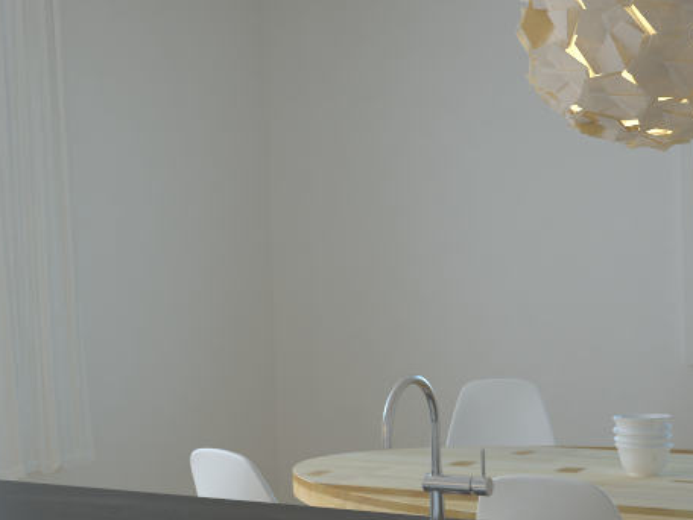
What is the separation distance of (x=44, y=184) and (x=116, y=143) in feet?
1.74

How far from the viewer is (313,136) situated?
5985 millimetres

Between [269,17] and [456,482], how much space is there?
4.53 metres

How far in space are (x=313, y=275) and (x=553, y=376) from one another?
3.93 feet

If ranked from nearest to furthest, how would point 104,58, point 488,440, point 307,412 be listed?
point 488,440, point 104,58, point 307,412

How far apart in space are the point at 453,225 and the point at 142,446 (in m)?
1.58

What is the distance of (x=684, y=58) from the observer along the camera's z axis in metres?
3.19

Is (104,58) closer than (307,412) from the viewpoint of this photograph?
Yes

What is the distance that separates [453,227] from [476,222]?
11 centimetres

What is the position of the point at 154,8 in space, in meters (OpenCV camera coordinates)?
(-0.77, -1.01, 5.41)

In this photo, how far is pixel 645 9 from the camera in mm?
3172

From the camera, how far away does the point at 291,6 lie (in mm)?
6038

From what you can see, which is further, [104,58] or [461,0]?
[461,0]

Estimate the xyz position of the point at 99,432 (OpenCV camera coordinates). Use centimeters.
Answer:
(-94, 65, 505)

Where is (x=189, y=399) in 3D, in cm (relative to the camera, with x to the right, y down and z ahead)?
(-65, 58, 554)

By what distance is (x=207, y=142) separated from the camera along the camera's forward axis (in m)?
5.70

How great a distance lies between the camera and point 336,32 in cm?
592

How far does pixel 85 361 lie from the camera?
4.99 metres

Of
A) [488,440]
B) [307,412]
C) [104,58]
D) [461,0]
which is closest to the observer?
[488,440]

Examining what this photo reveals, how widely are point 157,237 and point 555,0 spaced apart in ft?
8.20

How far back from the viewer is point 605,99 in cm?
329

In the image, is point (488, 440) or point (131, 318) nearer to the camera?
point (488, 440)

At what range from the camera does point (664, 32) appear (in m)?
3.15
